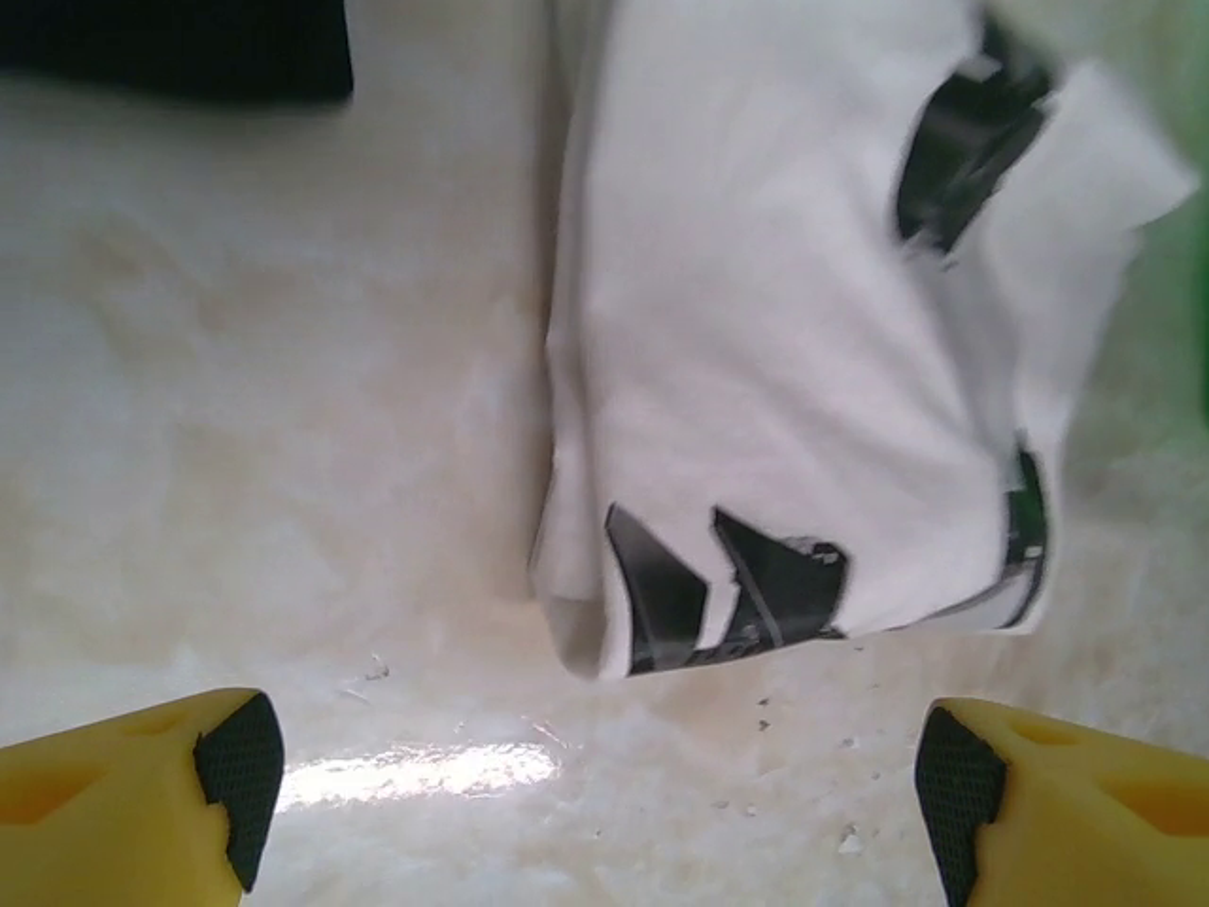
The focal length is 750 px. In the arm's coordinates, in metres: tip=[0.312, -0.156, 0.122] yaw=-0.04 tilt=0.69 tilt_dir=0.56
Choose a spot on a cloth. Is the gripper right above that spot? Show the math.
Cloth: pixel (817, 401)
Going straight down, the gripper lands at: (356, 569)
Gap right in the image ≈ 0.121 m
Gap up in the image ≈ 0.040 m
Image right, in the arm's axes = (cos(yaw), sin(yaw)) = (cos(-0.04), sin(-0.04)) = (0.999, -0.040)
Image up, in the arm's axes = (-sin(yaw), cos(yaw)) = (0.040, 0.999)
Move = gap right × image right + gap up × image up = 0.121 × (0.999, -0.040) + 0.040 × (0.040, 0.999) = (0.122, 0.035) m
Goal = tip + move = (0.312, -0.156) + (0.122, 0.035) = (0.434, -0.121) m
Distance to move = √(0.122² + 0.035²) = 0.127 m
Lined up (within 0.02 m)? 0.127 ≥ 0.02, so no
